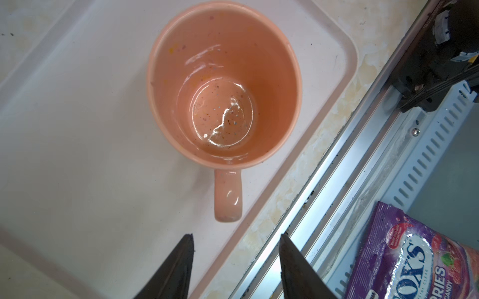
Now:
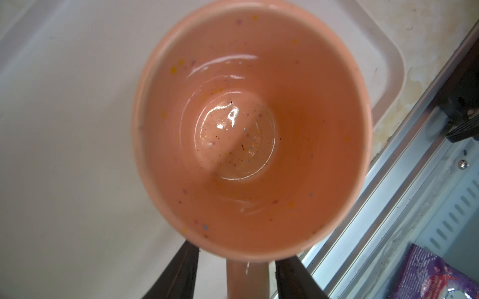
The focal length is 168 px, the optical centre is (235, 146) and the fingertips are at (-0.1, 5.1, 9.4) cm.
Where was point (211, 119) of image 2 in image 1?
[203, 101]
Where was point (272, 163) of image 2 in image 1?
[253, 134]
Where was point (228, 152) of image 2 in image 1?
[217, 126]
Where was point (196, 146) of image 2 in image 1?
[192, 122]
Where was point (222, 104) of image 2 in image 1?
[211, 88]
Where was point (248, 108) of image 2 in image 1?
[232, 90]
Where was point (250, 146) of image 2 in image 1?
[235, 121]
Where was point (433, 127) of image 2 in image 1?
[389, 103]
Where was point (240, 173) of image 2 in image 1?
[227, 143]
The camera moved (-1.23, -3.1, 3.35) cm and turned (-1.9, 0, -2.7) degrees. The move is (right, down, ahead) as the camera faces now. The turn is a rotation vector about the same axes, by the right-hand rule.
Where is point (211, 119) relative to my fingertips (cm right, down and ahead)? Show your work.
Match in image 1: (203, 101)
Lens distortion: small, but non-square pixels can throw off triangulation
Estimated depth ≈ 13.1 cm
Right of the camera ≈ -1.8 cm
Down from the camera ≈ -1.9 cm
Offset = (right, down, depth) - fingertips = (-1.8, -1.9, 13.1) - (-0.1, 5.1, 9.4) = (-1.7, -7.0, 3.7) cm
Would closing now pinch that exact spot? no
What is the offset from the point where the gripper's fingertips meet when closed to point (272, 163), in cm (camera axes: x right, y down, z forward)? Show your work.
Match in image 1: (253, 134)
Lens distortion: small
Corrected for the turn = (253, 134) rotated by (1.9, 0, 2.7) degrees = (254, 129)
Parallax in y = 129 - 163 = -34 px
Pixels from centre = 129 - 146 = -17 px
Depth = (focal length * move down - pixels from centre * move ahead) / parallax = (168 * (-3.1) - (-17) * 3.35) / (-34) = (-520.8 - (-56.95)) / (-34) = -463.85 / (-34) = 13.6 cm
Right of the camera = (x - centre x) * depth / focal length = (272 - 235) * 13.6 / 168 = 3.0 cm
Down from the camera = (y - centre y) * depth / focal length = (163 - 146) * 13.6 / 168 = 1.4 cm
Offset = (right, down, depth) - fingertips = (3.0, 1.4, 13.6) - (-0.1, 5.1, 9.4) = (3.1, -3.7, 4.2) cm
Would closing now pinch that exact spot? no
